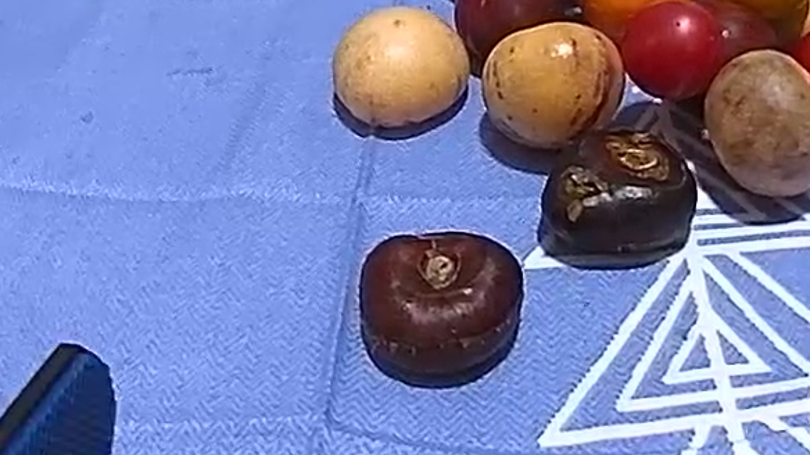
Width-wise, the dark fruit at (x=440, y=301) comes in at 1.6 inches.
The dark fruit at (x=440, y=301) has a depth from the camera of 8.2 inches.
